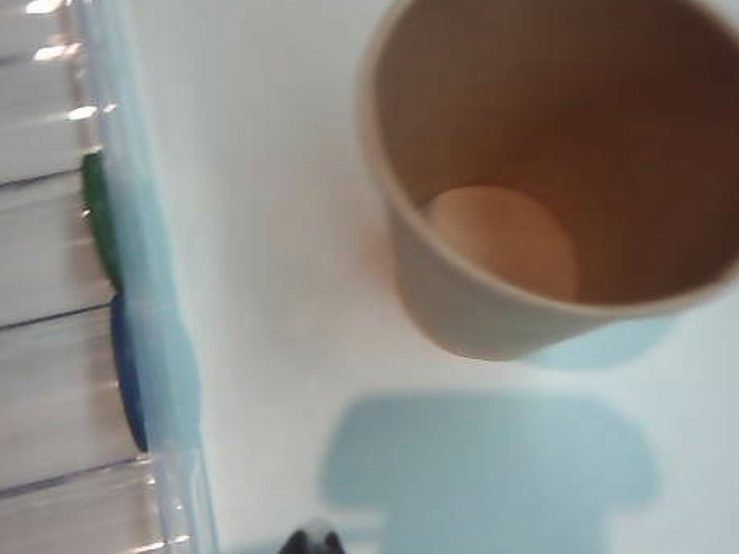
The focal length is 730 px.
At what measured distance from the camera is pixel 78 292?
0.668ft

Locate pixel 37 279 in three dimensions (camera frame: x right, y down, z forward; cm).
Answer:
(-9.1, 0.1, 20.4)

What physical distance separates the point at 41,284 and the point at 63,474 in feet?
0.170

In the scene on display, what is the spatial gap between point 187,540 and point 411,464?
0.193 ft

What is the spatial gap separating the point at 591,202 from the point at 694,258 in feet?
0.193

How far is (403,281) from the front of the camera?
0.191 meters

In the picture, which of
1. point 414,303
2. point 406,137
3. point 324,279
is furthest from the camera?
point 324,279

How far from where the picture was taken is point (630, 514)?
193mm

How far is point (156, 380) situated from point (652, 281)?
0.127 m

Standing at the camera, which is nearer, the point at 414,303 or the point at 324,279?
the point at 414,303

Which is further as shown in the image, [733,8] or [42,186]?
[733,8]

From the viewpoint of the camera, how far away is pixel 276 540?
0.187 metres

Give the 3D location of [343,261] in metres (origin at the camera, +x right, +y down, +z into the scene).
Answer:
(-0.007, -0.004, 0.212)

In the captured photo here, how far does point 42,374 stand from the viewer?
0.196m

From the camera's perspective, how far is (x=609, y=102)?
16.3 cm

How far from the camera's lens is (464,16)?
0.145 metres

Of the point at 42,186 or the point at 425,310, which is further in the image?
the point at 42,186

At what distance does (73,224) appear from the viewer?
210mm

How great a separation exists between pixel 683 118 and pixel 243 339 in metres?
0.124

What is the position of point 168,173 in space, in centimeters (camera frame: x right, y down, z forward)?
(-6.0, -3.1, 21.8)

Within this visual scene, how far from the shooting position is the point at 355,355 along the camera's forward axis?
0.203 meters

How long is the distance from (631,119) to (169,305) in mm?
129

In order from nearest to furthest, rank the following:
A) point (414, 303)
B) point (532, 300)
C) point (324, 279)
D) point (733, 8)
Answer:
point (532, 300), point (414, 303), point (324, 279), point (733, 8)
